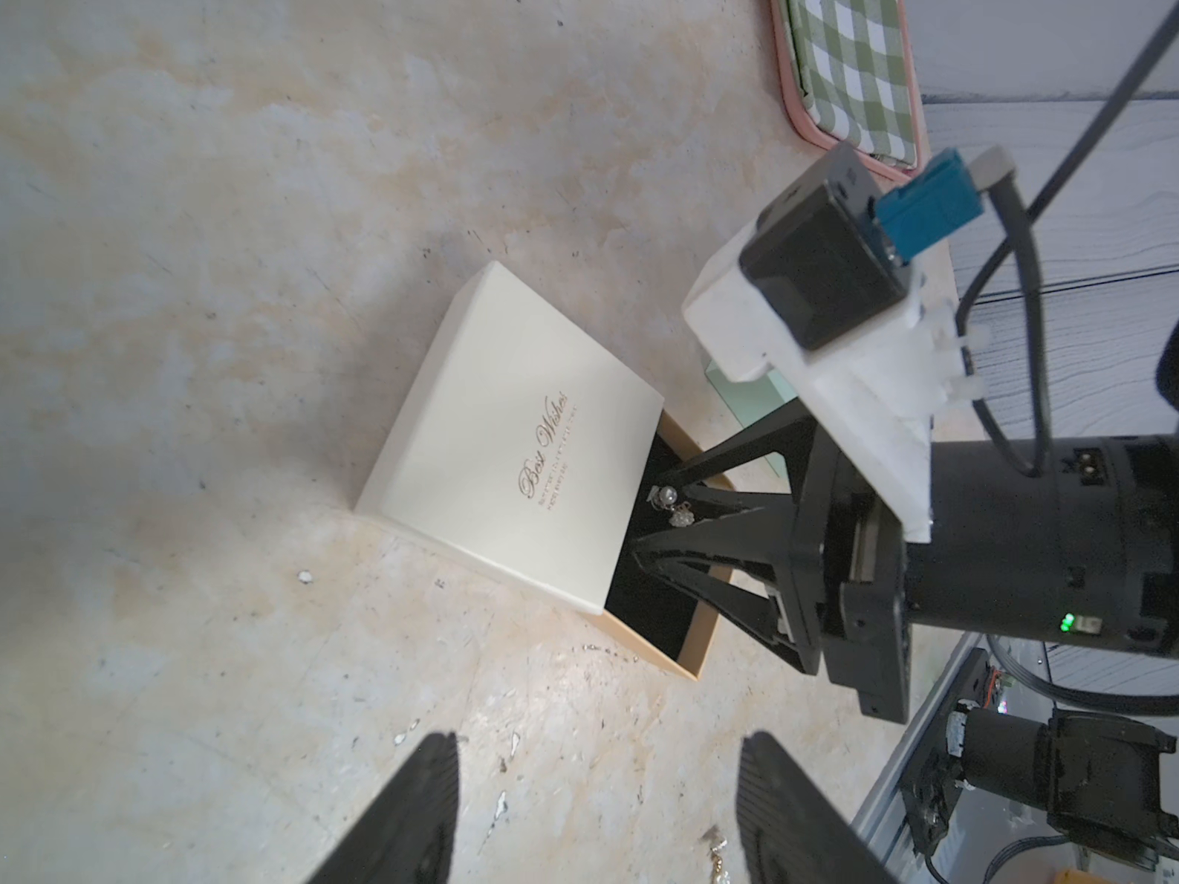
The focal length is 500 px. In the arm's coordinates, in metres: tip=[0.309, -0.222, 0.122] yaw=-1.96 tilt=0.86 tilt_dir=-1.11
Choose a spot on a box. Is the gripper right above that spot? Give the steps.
Box: pixel (520, 443)
Going straight down, the gripper lands at: (404, 648)
Gap right in the picture ~ 0.024 m
Gap up in the picture ~ 0.067 m
Picture right, in the arm's axes = (cos(yaw), sin(yaw)) = (cos(-1.96), sin(-1.96)) = (-0.379, -0.925)
Picture up, in the arm's axes = (-sin(yaw), cos(yaw)) = (0.925, -0.379)
Move = gap right * picture right + gap up * picture up = 0.024 * (-0.379, -0.925) + 0.067 * (0.925, -0.379) = (0.053, -0.048) m
Goal = tip + move = (0.309, -0.222) + (0.053, -0.048) = (0.362, -0.270) m
Length of the move = sqrt(0.053**2 + (-0.048)**2) = 0.072 m
Lined up (within 0.02 m)? 0.072 >= 0.02, so no
